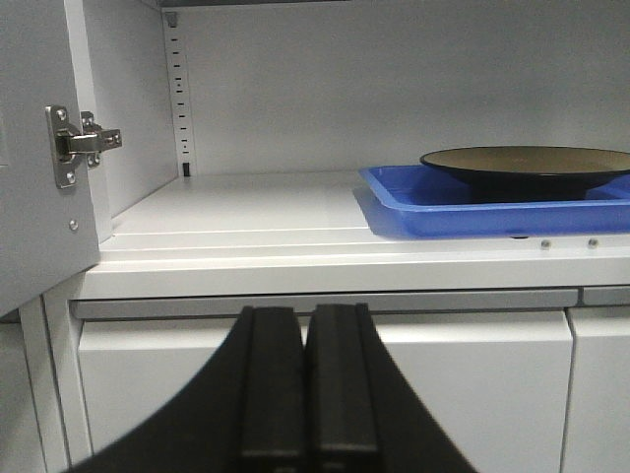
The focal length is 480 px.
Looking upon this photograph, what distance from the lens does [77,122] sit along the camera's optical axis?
0.39 meters

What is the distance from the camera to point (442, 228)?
0.42 meters

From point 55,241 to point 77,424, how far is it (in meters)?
0.19

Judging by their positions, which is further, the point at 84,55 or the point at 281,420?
the point at 84,55

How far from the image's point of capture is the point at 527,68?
789 millimetres

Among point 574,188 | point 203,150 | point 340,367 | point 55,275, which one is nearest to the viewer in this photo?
point 340,367

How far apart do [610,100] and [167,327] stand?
77.9 centimetres

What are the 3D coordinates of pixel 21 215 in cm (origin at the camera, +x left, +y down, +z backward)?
(18.7, 0.1, -32.3)

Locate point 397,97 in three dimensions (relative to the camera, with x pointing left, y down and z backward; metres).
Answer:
(-0.154, -0.193, -0.802)

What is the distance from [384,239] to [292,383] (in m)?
0.36

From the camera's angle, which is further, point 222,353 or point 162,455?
point 222,353

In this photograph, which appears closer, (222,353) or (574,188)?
(222,353)

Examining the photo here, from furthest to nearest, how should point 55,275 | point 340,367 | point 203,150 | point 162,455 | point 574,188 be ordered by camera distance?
point 203,150 > point 574,188 > point 55,275 > point 340,367 > point 162,455

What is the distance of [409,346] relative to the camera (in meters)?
0.41

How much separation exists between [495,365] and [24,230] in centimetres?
37.7

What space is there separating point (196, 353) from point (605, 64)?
77.5cm

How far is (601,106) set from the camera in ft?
2.63

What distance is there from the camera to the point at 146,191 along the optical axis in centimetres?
66.3

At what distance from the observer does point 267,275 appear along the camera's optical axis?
39.8 centimetres

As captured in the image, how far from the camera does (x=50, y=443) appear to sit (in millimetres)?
445

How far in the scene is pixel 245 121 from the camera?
0.81m

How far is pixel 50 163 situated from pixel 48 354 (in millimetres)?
173

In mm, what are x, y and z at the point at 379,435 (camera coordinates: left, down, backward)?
(-11, 32, -72)
